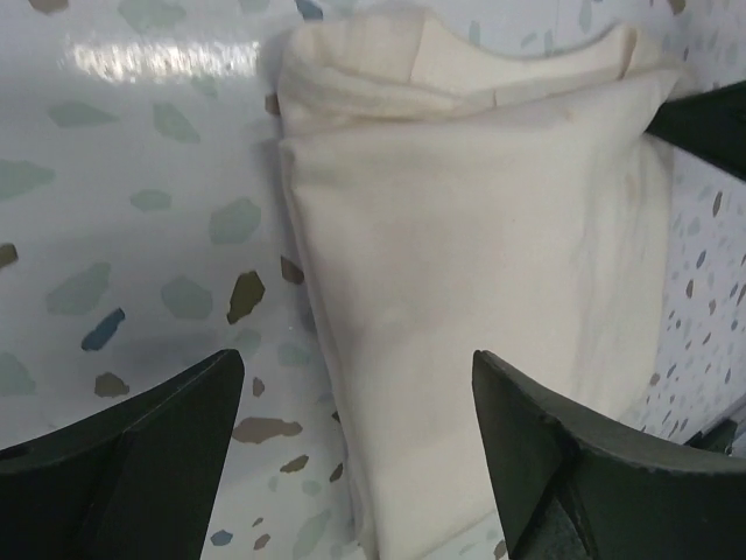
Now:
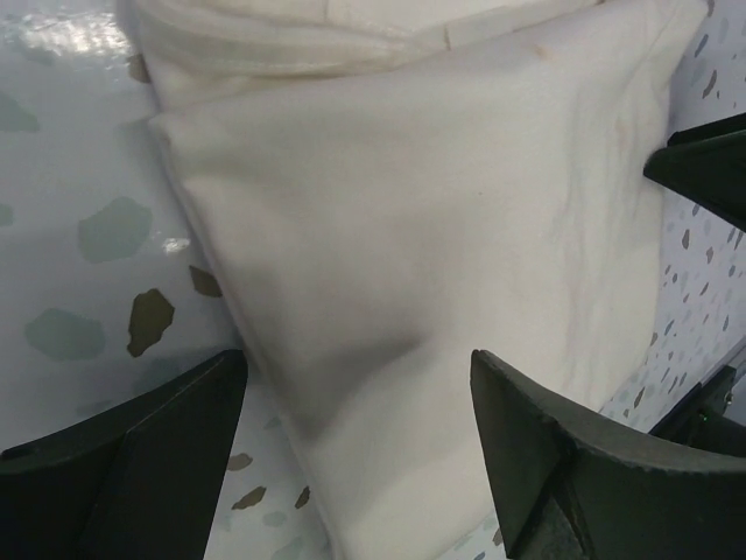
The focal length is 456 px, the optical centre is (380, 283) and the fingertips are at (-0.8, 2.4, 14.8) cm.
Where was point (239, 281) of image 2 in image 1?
[322, 270]
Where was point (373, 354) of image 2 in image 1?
[412, 346]
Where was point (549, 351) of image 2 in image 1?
[560, 364]
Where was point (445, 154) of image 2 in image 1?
[486, 190]
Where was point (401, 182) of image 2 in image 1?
[449, 208]
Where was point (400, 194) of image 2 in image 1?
[447, 217]
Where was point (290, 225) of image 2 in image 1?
[362, 231]
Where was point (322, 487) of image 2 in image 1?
[360, 455]
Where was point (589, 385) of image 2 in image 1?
[593, 403]
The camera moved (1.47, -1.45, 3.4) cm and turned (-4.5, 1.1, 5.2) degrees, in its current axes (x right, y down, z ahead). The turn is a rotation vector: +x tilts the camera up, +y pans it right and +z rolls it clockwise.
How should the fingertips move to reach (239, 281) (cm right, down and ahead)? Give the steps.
Same point in image 1: (322, 270)
Lens distortion: small
Corrected for the turn = (322, 270) rotated by (4.5, -1.1, -5.2) degrees = (310, 240)
Parallax in x = 310 - 239 = 71 px
Pixels from centre = 310 - 380 = -70 px
Depth = (focal length * move right - pixels from centre * move ahead) / parallax = (456 * 1.47 - (-70) * 3.4) / 71 = (670.32 - (-238)) / 71 = 908.32 / 71 = 12.8 cm
Right of the camera = (x - centre x) * depth / focal length = (239 - 380) * 12.8 / 456 = -4.0 cm
Down from the camera = (y - centre y) * depth / focal length = (281 - 283) * 12.8 / 456 = -0.1 cm
Offset = (right, down, depth) - fingertips = (-4.0, -0.1, 12.8) - (-0.8, 2.4, 14.8) = (-3.2, -2.5, -2.0) cm
If I closed now, would that point be between the fingertips? no
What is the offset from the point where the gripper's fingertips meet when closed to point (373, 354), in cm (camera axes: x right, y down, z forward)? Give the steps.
Same point in image 1: (412, 346)
Lens distortion: small
Corrected for the turn = (412, 346) rotated by (4.5, -1.1, -5.2) degrees = (407, 307)
Parallax in y = 307 - 354 = -47 px
Pixels from centre = 307 - 283 = 24 px
Depth = (focal length * move down - pixels from centre * move ahead) / parallax = (456 * (-1.45) - 24 * 3.4) / (-47) = (-661.2 - 81.6) / (-47) = -742.8 / (-47) = 15.8 cm
Right of the camera = (x - centre x) * depth / focal length = (373 - 380) * 15.8 / 456 = -0.2 cm
Down from the camera = (y - centre y) * depth / focal length = (354 - 283) * 15.8 / 456 = 2.5 cm
Offset = (right, down, depth) - fingertips = (-0.2, 2.5, 15.8) - (-0.8, 2.4, 14.8) = (0.6, 0.1, 1.0) cm
If I closed now, would that point be between the fingertips? maybe
